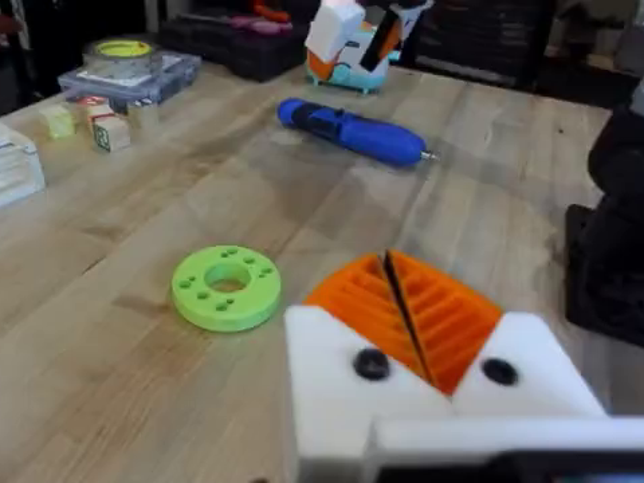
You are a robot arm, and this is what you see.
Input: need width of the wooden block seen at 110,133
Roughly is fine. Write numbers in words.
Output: Four centimetres
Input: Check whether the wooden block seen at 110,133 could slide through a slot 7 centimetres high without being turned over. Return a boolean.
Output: True
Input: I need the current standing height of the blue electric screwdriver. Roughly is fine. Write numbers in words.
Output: Four centimetres
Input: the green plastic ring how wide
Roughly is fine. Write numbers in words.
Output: Nine centimetres
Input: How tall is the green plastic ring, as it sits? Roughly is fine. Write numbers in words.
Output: Two centimetres
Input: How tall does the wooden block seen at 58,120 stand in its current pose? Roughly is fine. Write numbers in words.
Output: Three centimetres
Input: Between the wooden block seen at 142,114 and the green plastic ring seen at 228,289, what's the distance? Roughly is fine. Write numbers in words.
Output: Thirty-four centimetres
